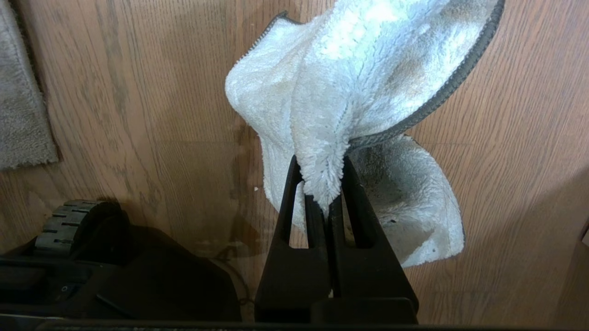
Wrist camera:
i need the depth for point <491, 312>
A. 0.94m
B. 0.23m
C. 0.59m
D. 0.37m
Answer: C.
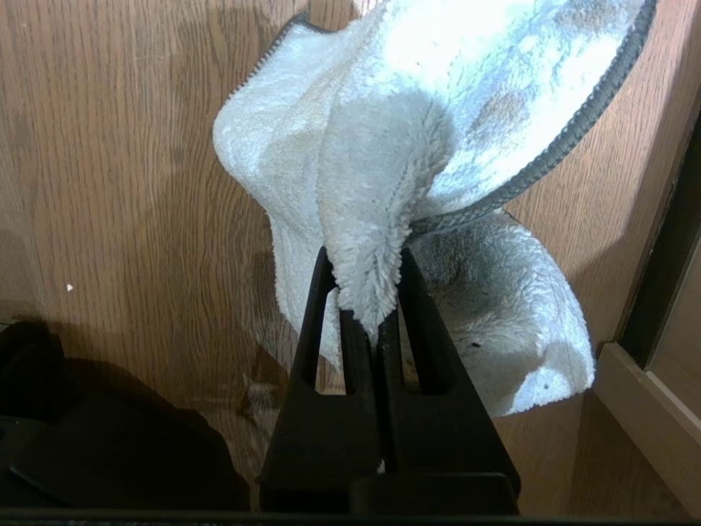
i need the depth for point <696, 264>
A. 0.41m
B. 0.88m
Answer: A.
